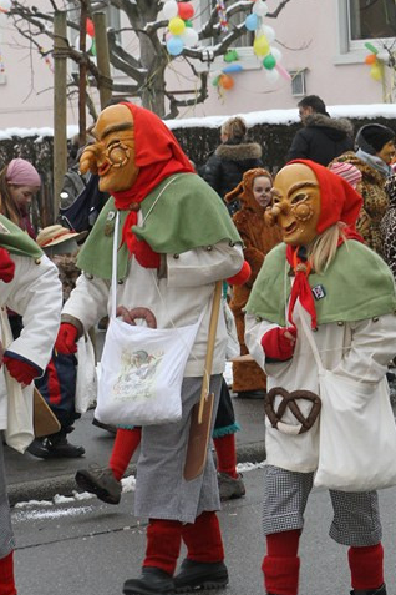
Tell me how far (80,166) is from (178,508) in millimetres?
1350

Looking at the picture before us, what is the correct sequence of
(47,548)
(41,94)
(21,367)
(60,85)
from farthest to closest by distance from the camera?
(41,94) > (60,85) > (47,548) > (21,367)

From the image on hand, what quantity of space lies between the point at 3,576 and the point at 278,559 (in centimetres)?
99

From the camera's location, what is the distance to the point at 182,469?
24.8 feet

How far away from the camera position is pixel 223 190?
1447 cm

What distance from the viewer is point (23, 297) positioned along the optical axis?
714 centimetres

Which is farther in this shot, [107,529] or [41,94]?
[41,94]

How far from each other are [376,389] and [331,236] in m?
0.57

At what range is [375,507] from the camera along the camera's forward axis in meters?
7.01

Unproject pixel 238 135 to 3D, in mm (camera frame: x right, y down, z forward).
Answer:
(302, -1205, 14991)

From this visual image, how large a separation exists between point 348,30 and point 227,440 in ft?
82.0

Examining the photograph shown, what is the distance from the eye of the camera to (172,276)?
7.54m

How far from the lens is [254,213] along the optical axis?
517 inches

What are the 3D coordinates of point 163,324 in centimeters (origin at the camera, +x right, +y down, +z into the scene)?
(-13, 10, 760)

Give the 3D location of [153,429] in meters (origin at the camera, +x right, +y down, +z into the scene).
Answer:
(-0.17, 0.50, 7.62)

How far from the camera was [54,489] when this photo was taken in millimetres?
10483

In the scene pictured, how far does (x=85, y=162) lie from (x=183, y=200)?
0.40 m

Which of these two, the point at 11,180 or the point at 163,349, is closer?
the point at 163,349

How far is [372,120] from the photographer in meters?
22.6

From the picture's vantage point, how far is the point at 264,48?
28.9 m

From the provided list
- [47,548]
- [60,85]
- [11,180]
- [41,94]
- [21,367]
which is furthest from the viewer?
[41,94]

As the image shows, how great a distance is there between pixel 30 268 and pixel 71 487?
11.8 ft

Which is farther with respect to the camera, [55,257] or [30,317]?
[55,257]
